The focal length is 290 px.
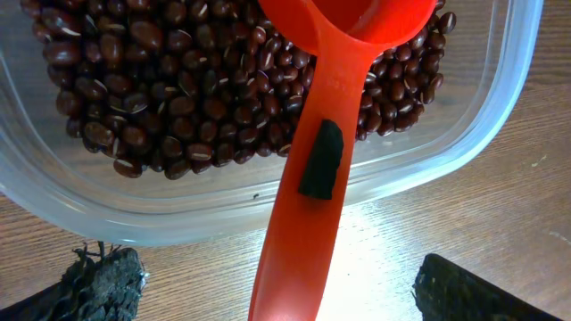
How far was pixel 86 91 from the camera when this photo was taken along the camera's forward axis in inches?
3.04

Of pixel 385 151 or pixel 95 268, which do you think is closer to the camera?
pixel 95 268

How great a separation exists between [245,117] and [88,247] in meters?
0.107

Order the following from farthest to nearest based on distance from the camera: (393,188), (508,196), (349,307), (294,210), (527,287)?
(527,287) → (508,196) → (349,307) → (393,188) → (294,210)

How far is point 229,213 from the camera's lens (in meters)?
0.079

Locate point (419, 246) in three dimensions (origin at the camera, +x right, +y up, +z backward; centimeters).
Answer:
(10.3, -6.5, -21.7)

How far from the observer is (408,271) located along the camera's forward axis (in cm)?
22.0

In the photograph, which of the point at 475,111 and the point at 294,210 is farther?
the point at 475,111

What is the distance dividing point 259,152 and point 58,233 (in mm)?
106

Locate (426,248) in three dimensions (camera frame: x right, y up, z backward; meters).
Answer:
(0.109, -0.068, -0.220)

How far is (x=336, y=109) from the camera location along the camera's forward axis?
72mm

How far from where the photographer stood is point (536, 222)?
260 millimetres

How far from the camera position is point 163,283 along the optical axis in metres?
0.156

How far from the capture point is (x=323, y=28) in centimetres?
7.2

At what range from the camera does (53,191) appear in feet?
0.209

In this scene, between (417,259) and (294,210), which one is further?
(417,259)

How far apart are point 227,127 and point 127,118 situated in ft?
0.095

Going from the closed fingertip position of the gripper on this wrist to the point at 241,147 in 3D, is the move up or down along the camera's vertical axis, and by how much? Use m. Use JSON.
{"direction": "up", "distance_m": 0.039}

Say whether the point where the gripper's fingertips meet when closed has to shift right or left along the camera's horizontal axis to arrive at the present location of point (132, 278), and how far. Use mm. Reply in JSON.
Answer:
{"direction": "left", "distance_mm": 47}

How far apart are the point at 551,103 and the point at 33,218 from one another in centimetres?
34.1

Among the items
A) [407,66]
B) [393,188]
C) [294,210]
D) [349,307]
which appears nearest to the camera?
[294,210]

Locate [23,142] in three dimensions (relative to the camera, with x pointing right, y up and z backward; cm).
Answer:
(-5.7, 0.4, -6.3)

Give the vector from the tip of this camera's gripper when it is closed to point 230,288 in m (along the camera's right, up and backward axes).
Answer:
(-0.031, -0.041, -0.076)

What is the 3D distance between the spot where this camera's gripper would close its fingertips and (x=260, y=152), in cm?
3.9

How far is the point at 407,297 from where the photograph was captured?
22.8cm

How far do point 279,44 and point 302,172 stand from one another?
1.99 inches

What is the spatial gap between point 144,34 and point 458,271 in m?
0.107
